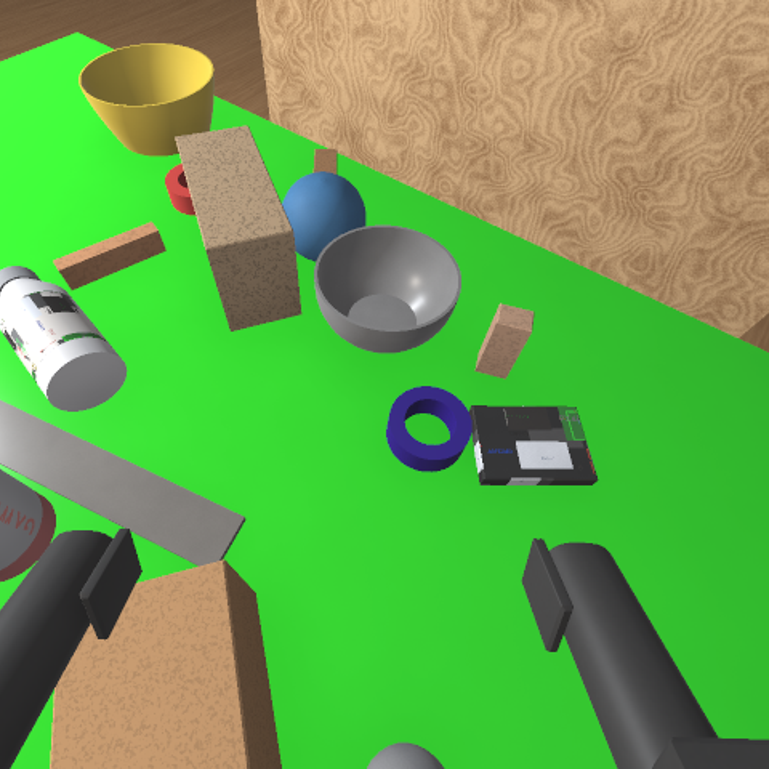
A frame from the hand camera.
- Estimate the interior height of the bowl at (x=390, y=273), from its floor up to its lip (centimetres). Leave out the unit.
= 5
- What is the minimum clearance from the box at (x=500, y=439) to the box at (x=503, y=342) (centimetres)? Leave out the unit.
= 3
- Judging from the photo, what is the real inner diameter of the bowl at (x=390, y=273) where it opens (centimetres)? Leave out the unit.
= 9
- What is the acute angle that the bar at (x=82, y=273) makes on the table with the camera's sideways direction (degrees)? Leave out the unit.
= 39
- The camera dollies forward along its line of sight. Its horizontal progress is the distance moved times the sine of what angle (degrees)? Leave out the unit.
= 33
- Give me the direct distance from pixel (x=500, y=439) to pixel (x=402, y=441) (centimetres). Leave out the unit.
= 6
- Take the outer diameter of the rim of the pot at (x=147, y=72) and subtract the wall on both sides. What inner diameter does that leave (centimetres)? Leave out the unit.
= 12
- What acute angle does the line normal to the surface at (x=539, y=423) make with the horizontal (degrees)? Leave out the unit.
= 90
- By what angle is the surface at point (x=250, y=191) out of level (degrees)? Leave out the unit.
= 0
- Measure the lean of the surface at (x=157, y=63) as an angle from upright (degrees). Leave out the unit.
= 13
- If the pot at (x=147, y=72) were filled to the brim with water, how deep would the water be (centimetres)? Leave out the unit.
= 5
